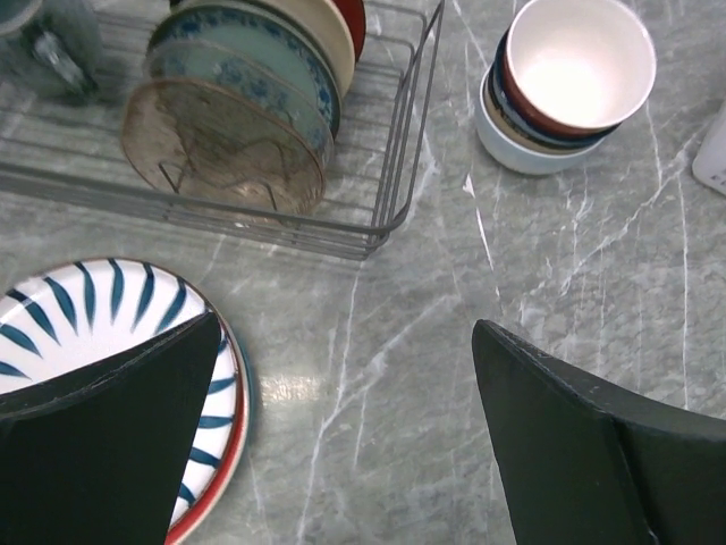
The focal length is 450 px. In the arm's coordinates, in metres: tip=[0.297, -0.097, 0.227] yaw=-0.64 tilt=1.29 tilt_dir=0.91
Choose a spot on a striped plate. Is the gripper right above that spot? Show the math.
Striped plate: pixel (82, 312)
Spot straight below the gripper: (330, 407)
Error right in the picture ≈ -0.186 m
Error up in the picture ≈ 0.059 m
Picture right, in the arm's axes = (cos(yaw), sin(yaw)) = (cos(-0.64), sin(-0.64)) = (0.802, -0.597)
Picture up, in the arm's axes = (-sin(yaw), cos(yaw)) = (0.597, 0.802)
Move = error right · picture right + error up · picture up = -0.186 · (0.802, -0.597) + 0.059 · (0.597, 0.802) = (-0.114, 0.158) m
New position = tip + move = (0.297, -0.097) + (-0.114, 0.158) = (0.183, 0.061) m
Length of the move = √((-0.114)² + 0.158²) = 0.195 m
Lined up (within 0.02 m)? 0.195 ≥ 0.02, so no
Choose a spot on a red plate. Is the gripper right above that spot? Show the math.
Red plate: pixel (352, 17)
Spot straight below the gripper: (330, 407)
Error right in the picture ≈ 0.003 m
Error up in the picture ≈ 0.276 m
Picture right, in the arm's axes = (cos(yaw), sin(yaw)) = (cos(-0.64), sin(-0.64)) = (0.802, -0.597)
Picture up, in the arm's axes = (-sin(yaw), cos(yaw)) = (0.597, 0.802)
Move = error right · picture right + error up · picture up = 0.003 · (0.802, -0.597) + 0.276 · (0.597, 0.802) = (0.167, 0.220) m
New position = tip + move = (0.297, -0.097) + (0.167, 0.220) = (0.464, 0.123) m
Length of the move = √(0.167² + 0.220²) = 0.276 m
Lined up (within 0.02 m)? 0.276 ≥ 0.02, so no
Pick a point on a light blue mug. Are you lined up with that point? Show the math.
Light blue mug: pixel (51, 45)
Spot straight below the gripper: (330, 407)
Error right in the picture ≈ -0.225 m
Error up in the picture ≈ 0.247 m
Picture right, in the arm's axes = (cos(yaw), sin(yaw)) = (cos(-0.64), sin(-0.64)) = (0.802, -0.597)
Picture up, in the arm's axes = (-sin(yaw), cos(yaw)) = (0.597, 0.802)
Move = error right · picture right + error up · picture up = -0.225 · (0.802, -0.597) + 0.247 · (0.597, 0.802) = (-0.033, 0.332) m
New position = tip + move = (0.297, -0.097) + (-0.033, 0.332) = (0.264, 0.235) m
Length of the move = √((-0.033)² + 0.332²) = 0.334 m
Lined up (within 0.02 m)? 0.334 ≥ 0.02, so no
